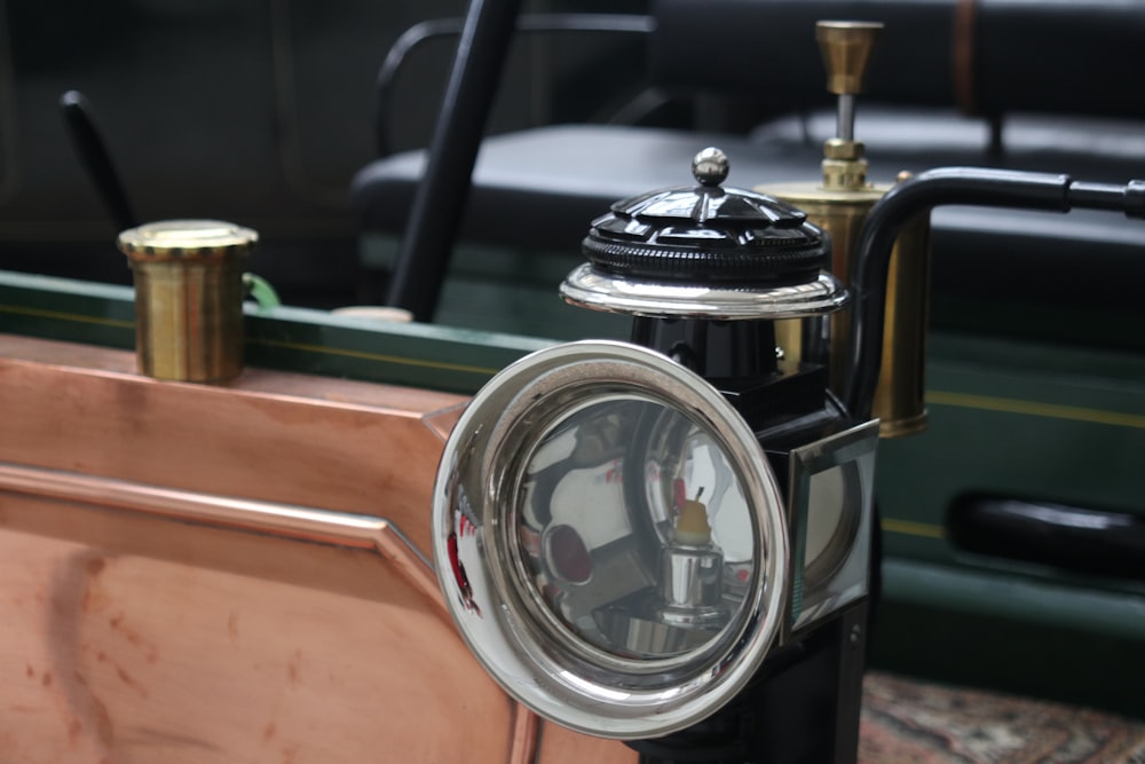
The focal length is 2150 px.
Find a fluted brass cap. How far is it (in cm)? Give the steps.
Pixel: (187, 241)
Edges: (117, 242), (258, 238)
Apparent size = sqrt((258 - 117)^2 + (242 - 238)^2) = 141 px
Real size: about 6.8 cm
Distance = focal length * real size / apparent size = 2150 * 6.8 / 141 = 103.7 cm
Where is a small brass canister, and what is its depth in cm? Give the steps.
Pixel: (189, 297)
Edges: (186, 220), (191, 380)
Apparent size = sqrt((191 - 186)^2 + (380 - 220)^2) = 160 px
Real size: about 7.7 cm
Distance = focal length * real size / apparent size = 2150 * 7.7 / 160 = 103.5 cm
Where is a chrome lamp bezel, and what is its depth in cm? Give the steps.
Pixel: (500, 568)
Edges: (521, 362), (665, 733)
Apparent size = sqrt((665 - 521)^2 + (733 - 362)^2) = 398 px
Real size: about 16.8 cm
Distance = focal length * real size / apparent size = 2150 * 16.8 / 398 = 90.8 cm
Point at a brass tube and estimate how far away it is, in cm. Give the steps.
Pixel: (897, 298)
Edges: (835, 190), (903, 433)
Apparent size = sqrt((903 - 835)^2 + (433 - 190)^2) = 252 px
Real size: about 12.3 cm
Distance = focal length * real size / apparent size = 2150 * 12.3 / 252 = 104.9 cm
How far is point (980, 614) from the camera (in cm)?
140.3
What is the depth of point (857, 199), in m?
1.029
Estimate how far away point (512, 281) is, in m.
1.631
